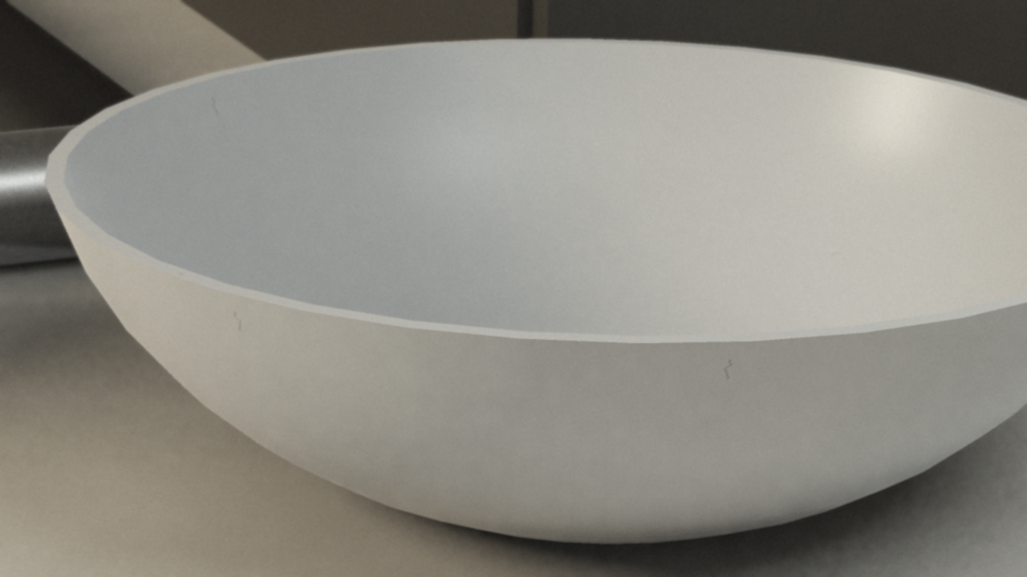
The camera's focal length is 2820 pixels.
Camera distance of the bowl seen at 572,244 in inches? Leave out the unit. 20.9
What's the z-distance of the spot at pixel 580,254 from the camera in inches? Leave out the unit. 20.8
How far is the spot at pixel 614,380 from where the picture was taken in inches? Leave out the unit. 14.9
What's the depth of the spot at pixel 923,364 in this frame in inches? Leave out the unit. 15.3
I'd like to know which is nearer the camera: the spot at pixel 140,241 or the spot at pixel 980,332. spot at pixel 980,332
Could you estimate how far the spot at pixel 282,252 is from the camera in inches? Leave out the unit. 19.9
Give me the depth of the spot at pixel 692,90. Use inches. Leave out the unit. 21.2
